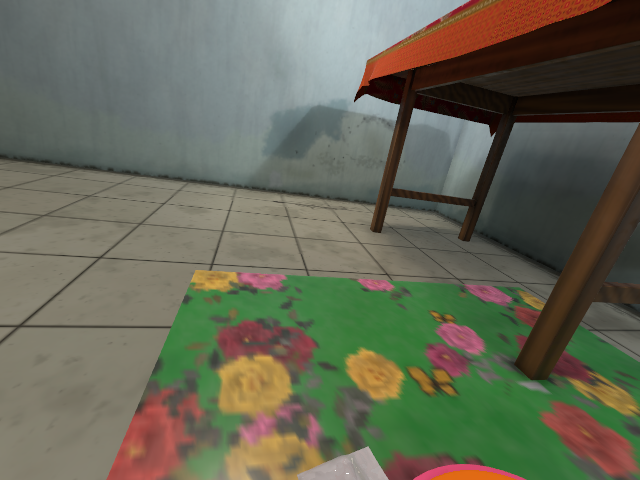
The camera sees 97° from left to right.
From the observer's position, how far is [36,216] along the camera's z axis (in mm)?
982

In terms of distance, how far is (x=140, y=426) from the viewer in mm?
401

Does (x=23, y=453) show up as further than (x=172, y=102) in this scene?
No

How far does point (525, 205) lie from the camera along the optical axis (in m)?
1.587

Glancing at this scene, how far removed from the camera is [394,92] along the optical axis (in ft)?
4.727

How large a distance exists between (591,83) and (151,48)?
2072 mm

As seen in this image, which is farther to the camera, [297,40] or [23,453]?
[297,40]

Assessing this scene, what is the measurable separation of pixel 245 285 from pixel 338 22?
69.05 inches

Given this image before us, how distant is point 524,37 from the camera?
730mm

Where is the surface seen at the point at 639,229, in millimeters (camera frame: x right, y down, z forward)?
(1262, -41, 1116)

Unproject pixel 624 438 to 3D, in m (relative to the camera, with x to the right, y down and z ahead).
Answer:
(0.563, 0.367, 0.523)

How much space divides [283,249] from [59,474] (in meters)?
0.799

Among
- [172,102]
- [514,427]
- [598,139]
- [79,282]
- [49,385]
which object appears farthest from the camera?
[172,102]

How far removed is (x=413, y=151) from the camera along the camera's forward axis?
2.122 meters

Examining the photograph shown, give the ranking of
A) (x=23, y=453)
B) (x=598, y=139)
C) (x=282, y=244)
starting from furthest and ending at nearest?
(x=598, y=139) > (x=282, y=244) > (x=23, y=453)

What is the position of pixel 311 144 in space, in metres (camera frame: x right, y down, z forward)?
(-0.059, -0.661, 1.956)

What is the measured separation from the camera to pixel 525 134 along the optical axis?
1.624m

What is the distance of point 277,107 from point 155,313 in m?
1.579

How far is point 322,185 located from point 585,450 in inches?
71.67

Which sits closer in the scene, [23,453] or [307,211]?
[23,453]

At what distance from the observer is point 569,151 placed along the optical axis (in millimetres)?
1389

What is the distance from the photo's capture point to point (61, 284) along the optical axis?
664 millimetres

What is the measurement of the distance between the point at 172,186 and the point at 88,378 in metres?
1.419
